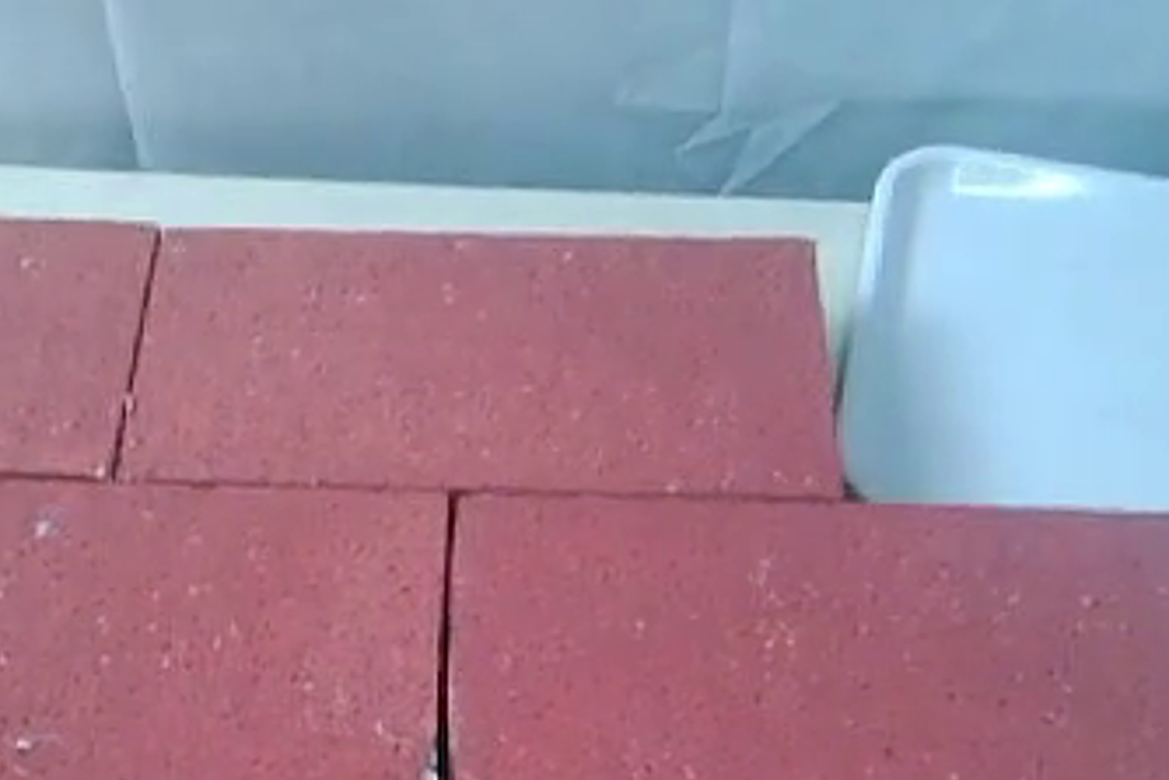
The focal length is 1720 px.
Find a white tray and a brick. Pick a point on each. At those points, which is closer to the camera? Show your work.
White tray: pixel (1076, 337), depth ~ 66.0 cm
Brick: pixel (306, 358), depth ~ 59.8 cm
Comparison: 59.8 < 66.0
Closer: brick
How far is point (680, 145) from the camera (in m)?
0.72
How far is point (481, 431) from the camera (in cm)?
57.7
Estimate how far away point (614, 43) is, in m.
0.68
